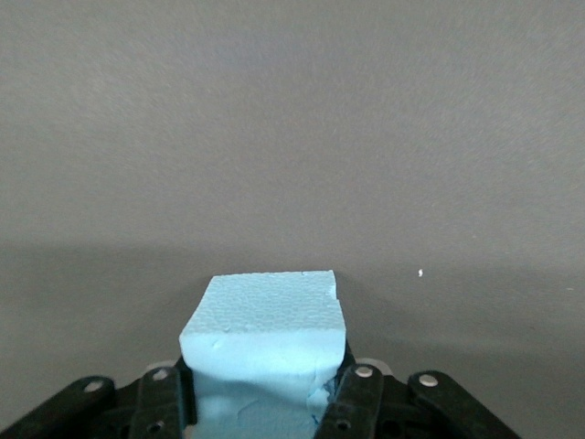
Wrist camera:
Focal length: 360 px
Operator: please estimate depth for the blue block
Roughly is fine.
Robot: It's about 5 in away.
